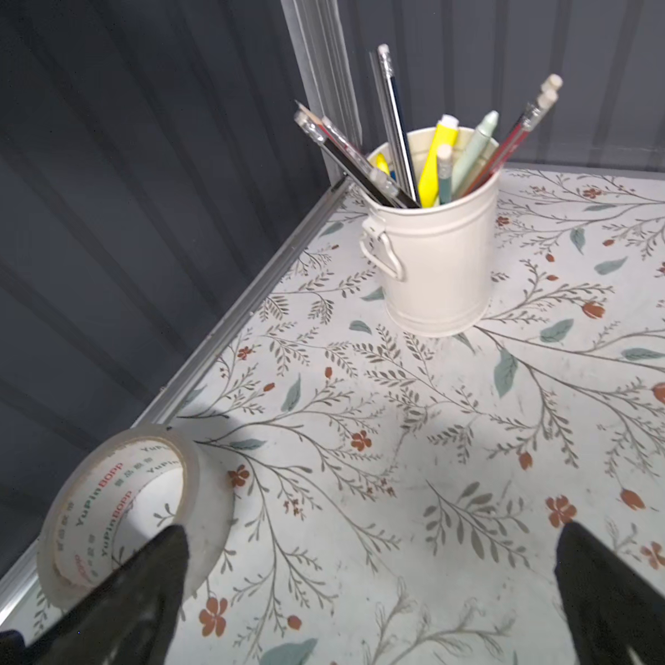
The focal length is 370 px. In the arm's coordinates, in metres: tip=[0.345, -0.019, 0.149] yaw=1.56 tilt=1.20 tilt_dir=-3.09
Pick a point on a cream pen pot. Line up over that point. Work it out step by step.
Cream pen pot: pixel (436, 254)
Spot straight below the gripper: (412, 615)
Gap right in the picture ≈ 0.037 m
Gap up in the picture ≈ 0.168 m
Picture right, in the arm's axes = (cos(yaw), sin(yaw)) = (cos(1.56), sin(1.56)) = (0.011, 1.000)
Picture up, in the arm's axes = (-sin(yaw), cos(yaw)) = (-1.000, 0.011)
Move = gap right × picture right + gap up × picture up = 0.037 × (0.011, 1.000) + 0.168 × (-1.000, 0.011) = (-0.168, 0.039) m
New position = tip + move = (0.345, -0.019) + (-0.168, 0.039) = (0.177, 0.020) m
Length of the move = √((-0.168)² + 0.039²) = 0.172 m
Lined up already (within 0.02 m)? 0.172 ≥ 0.02, so no
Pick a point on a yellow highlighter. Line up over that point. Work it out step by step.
Yellow highlighter: pixel (436, 155)
Spot straight below the gripper: (412, 615)
Gap right in the picture ≈ 0.045 m
Gap up in the picture ≈ 0.219 m
Picture right, in the arm's axes = (cos(yaw), sin(yaw)) = (cos(1.56), sin(1.56)) = (0.011, 1.000)
Picture up, in the arm's axes = (-sin(yaw), cos(yaw)) = (-1.000, 0.011)
Move = gap right × picture right + gap up × picture up = 0.045 × (0.011, 1.000) + 0.219 × (-1.000, 0.011) = (-0.219, 0.047) m
New position = tip + move = (0.345, -0.019) + (-0.219, 0.047) = (0.126, 0.028) m
Length of the move = √((-0.219)² + 0.047²) = 0.224 m
Lined up already (within 0.02 m)? 0.224 ≥ 0.02, so no
